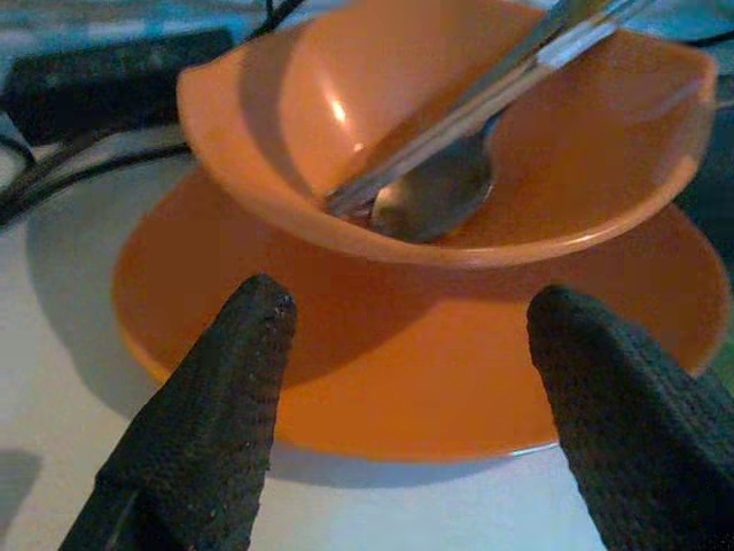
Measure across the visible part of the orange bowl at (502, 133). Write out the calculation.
Physical span ≈ 17.0 cm
Opposite edges: (186, 133), (708, 133)
Span in pixels = 708 - 186 = 522 px
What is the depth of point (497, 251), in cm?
11.1
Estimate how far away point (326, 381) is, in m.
0.16
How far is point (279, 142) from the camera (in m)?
0.20
